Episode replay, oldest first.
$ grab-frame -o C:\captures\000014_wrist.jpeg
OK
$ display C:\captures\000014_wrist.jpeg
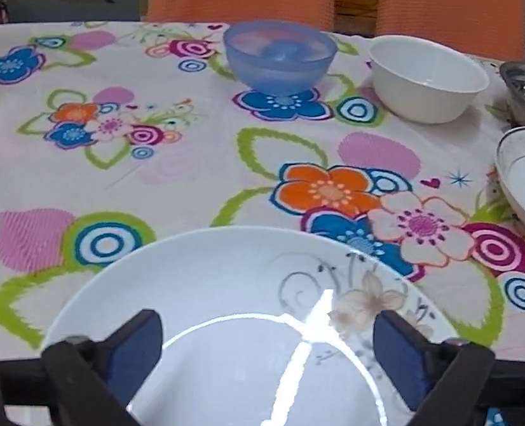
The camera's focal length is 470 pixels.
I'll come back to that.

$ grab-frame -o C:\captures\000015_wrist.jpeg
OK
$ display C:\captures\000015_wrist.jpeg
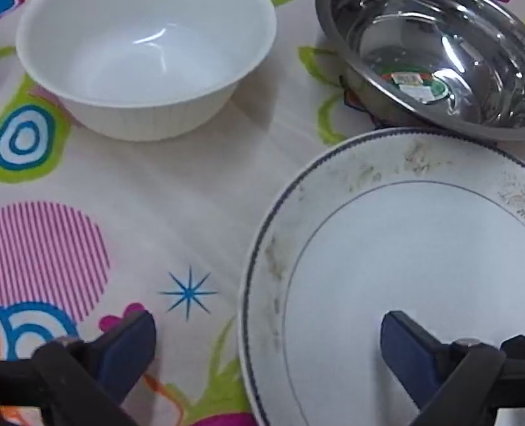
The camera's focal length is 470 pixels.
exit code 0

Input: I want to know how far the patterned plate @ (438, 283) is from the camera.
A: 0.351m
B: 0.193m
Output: B
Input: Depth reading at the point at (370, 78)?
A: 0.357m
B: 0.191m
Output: B
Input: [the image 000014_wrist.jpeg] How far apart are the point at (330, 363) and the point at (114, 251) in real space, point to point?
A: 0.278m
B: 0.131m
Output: B
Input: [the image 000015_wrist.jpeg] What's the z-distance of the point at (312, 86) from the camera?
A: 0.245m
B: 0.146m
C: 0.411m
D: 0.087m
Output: A
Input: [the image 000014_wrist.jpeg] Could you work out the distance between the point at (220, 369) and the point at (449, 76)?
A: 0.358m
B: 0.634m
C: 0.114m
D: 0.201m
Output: A
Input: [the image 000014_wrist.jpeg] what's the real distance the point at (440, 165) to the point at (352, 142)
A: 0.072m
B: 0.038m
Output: A
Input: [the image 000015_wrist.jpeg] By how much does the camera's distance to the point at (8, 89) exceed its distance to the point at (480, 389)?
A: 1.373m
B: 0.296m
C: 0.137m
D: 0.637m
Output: C
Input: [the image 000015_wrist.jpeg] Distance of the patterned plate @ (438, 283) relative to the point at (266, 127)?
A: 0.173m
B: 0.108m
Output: B
